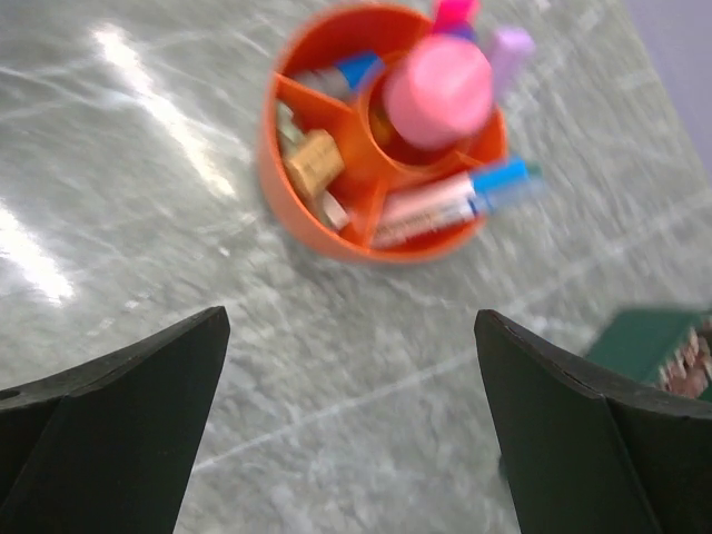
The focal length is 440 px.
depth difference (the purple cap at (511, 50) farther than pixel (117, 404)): 14.1 cm.
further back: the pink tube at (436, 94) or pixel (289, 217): Pixel (289, 217).
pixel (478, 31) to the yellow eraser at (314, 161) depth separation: 13.0 cm.
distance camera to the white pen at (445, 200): 26.2 cm.
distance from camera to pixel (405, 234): 27.4 cm.
